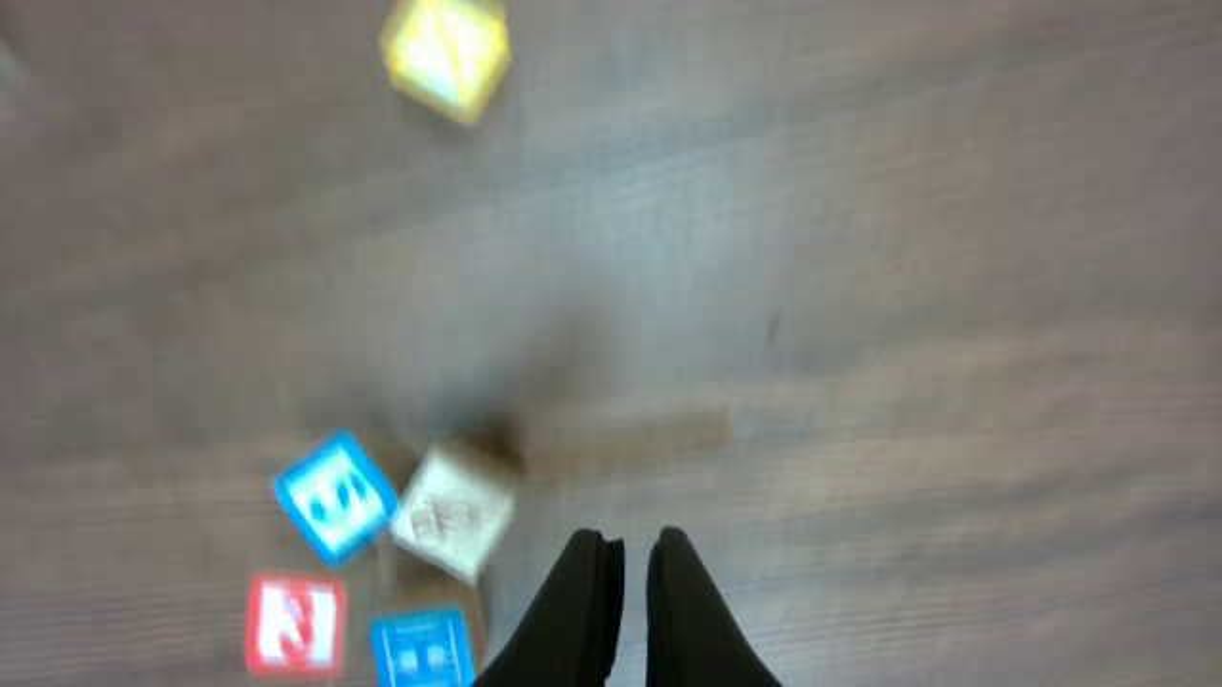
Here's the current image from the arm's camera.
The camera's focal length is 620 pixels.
> If I flick the bright blue printed cube at <337, 495> sideways toward whichever left-or-right border of the image is closest, does it go right or left?
left
> After flipping this image so left swaps with right, is the bright blue printed cube at <337, 495> on the right or left?
right
